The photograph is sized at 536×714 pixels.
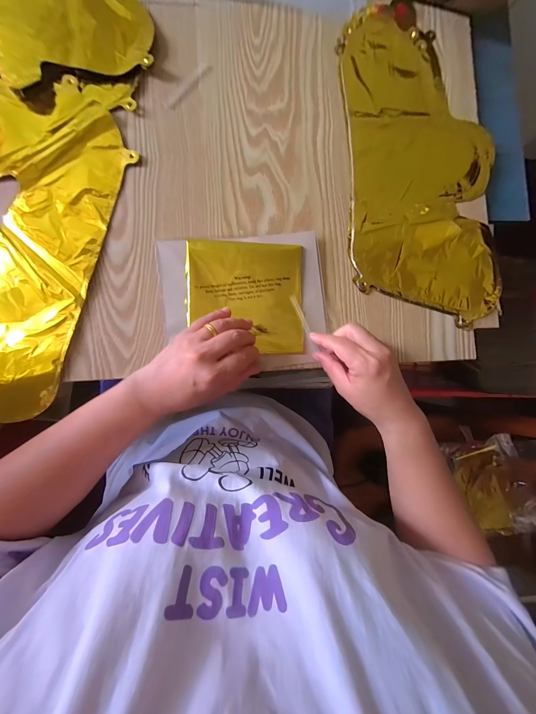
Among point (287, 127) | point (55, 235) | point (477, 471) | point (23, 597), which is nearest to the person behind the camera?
point (23, 597)

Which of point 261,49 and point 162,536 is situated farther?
point 261,49

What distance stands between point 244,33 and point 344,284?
35.8 cm

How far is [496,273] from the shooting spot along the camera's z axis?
0.37m

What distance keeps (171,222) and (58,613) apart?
34.8 cm

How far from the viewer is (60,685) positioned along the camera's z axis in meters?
0.12

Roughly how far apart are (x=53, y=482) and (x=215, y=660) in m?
0.19

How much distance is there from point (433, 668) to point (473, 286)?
0.39m

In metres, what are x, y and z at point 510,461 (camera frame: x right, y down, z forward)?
(0.613, 0.264, 0.667)

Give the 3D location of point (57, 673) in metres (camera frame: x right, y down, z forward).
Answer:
(-0.100, 0.150, 0.123)

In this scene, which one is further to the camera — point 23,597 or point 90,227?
point 90,227

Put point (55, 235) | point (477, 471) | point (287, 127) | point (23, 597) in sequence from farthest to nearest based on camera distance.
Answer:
point (477, 471), point (287, 127), point (55, 235), point (23, 597)

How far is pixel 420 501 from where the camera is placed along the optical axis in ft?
0.96

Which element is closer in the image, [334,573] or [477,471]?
[334,573]

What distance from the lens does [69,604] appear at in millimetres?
148

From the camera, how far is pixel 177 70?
320 mm

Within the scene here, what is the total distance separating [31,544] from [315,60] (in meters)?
0.64

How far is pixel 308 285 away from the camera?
1.068 feet

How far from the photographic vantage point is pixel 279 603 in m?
0.17

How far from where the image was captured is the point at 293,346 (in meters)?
0.32

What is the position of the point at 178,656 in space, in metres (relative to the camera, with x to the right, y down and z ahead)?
(-0.047, 0.156, 0.136)

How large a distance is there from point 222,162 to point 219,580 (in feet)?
1.37

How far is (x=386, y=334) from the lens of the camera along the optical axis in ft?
1.12
